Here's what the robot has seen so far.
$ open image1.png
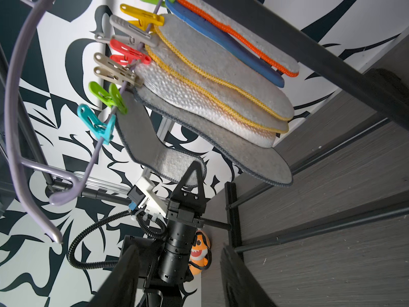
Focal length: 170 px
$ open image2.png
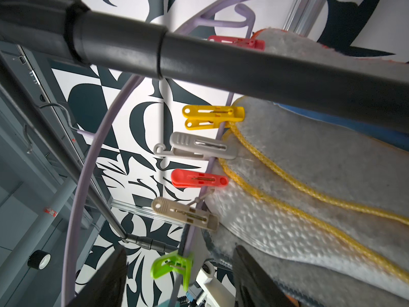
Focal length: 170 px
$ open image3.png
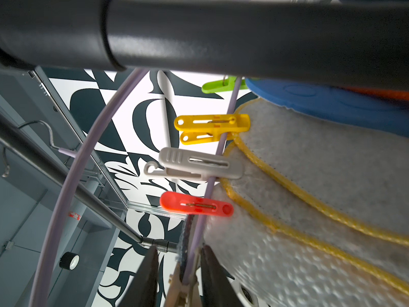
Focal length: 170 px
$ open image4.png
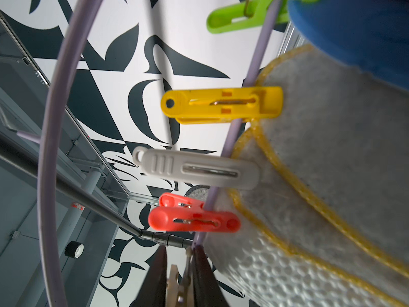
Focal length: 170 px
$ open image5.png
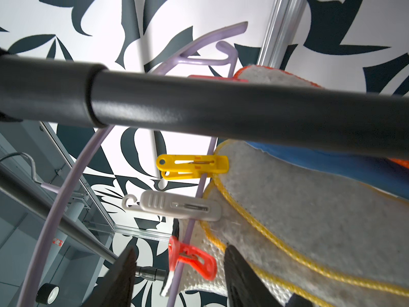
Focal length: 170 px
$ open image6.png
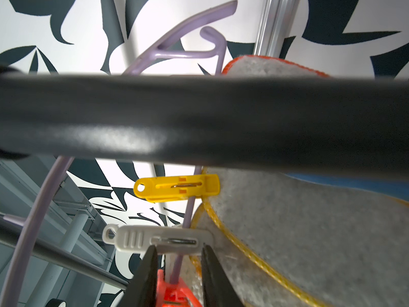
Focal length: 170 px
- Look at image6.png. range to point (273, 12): 0.228 m
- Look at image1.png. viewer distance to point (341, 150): 0.468 m
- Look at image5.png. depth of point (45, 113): 0.065 m
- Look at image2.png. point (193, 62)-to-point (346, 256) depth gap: 0.045 m
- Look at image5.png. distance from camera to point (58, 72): 0.061 m
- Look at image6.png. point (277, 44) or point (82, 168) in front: point (277, 44)
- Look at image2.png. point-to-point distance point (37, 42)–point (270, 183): 0.179 m
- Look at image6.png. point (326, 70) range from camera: 0.308 m
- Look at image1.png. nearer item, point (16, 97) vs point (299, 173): point (16, 97)
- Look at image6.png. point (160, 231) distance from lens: 0.094 m
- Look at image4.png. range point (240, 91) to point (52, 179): 0.099 m
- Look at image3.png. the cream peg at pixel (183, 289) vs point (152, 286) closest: point (152, 286)
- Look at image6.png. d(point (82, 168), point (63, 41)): 0.338 m
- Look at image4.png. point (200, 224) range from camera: 0.086 m
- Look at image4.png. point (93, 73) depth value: 0.360 m
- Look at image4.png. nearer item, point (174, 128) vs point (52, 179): point (52, 179)
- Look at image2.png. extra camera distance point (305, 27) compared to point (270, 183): 0.163 m
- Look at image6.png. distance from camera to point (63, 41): 0.263 m
